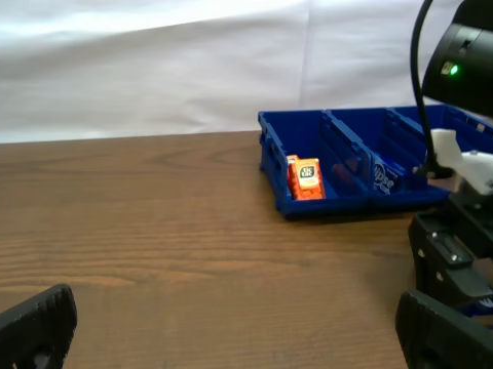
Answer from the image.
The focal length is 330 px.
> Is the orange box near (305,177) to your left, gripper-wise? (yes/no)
No
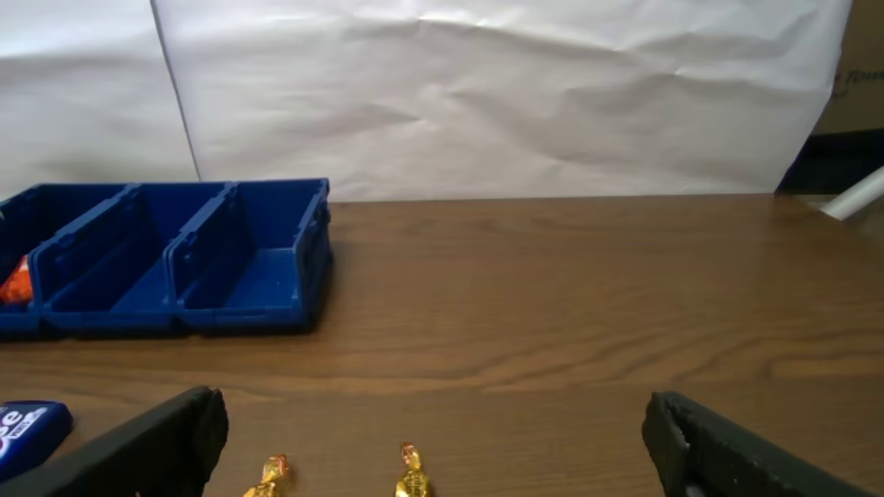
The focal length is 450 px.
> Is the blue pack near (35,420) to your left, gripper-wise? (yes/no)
Yes
